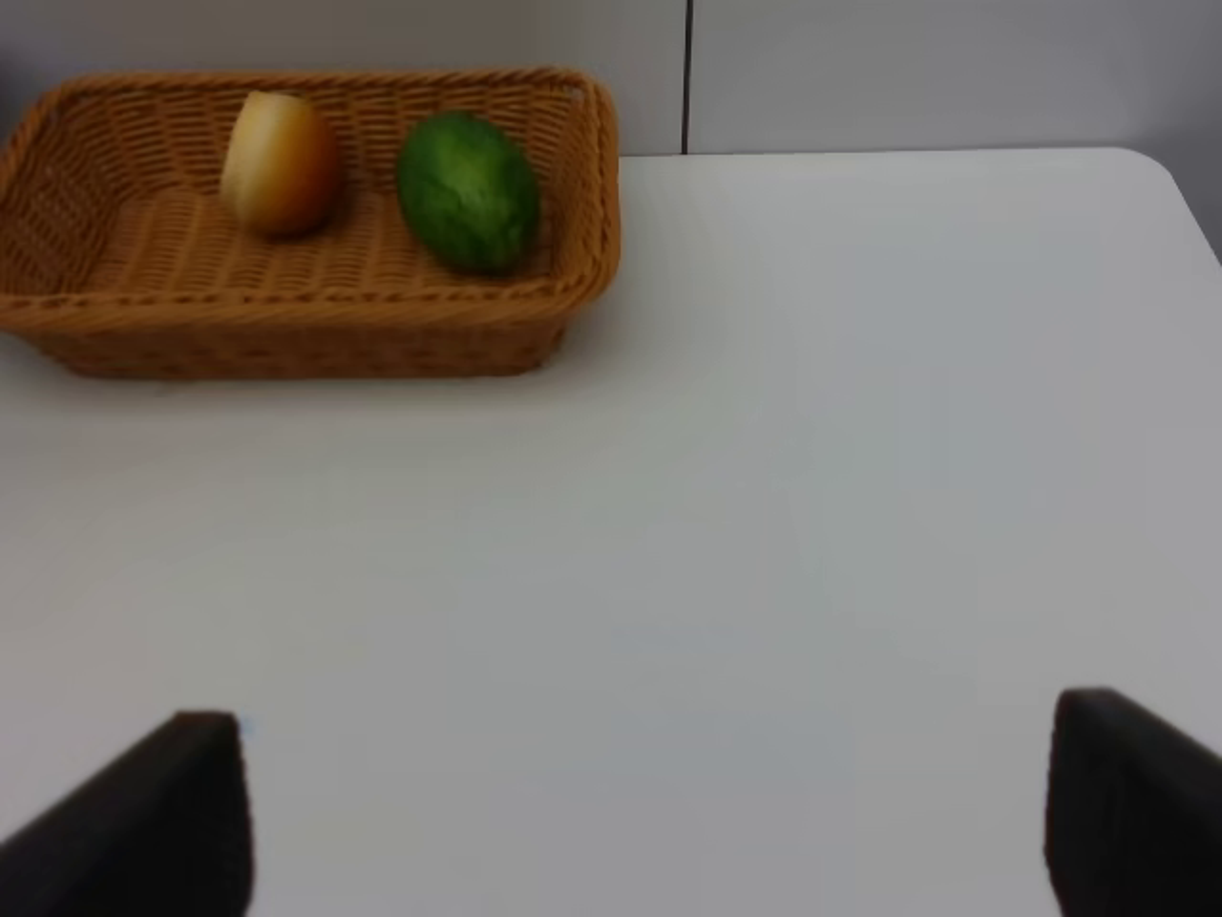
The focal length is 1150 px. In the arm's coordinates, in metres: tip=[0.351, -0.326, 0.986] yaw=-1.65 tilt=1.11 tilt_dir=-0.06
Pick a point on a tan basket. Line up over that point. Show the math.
Tan basket: pixel (287, 333)
Going straight down, the gripper lands: below the picture
Offset right in the picture ≈ -0.152 m
Offset up in the picture ≈ 0.321 m
Picture right, in the arm's axes = (cos(yaw), sin(yaw)) = (cos(-1.65), sin(-1.65)) = (-0.079, -0.997)
Picture up, in the arm's axes = (-sin(yaw), cos(yaw)) = (0.997, -0.079)
Move = offset right × picture right + offset up × picture up = -0.152 × (-0.079, -0.997) + 0.321 × (0.997, -0.079) = (0.332, 0.126) m
Goal = tip + move = (0.351, -0.326) + (0.332, 0.126) = (0.683, -0.200) m
Length of the move = √(0.332² + 0.126²) = 0.355 m
Lined up before moving (within 0.02 m)? 0.355 ≥ 0.02, so no
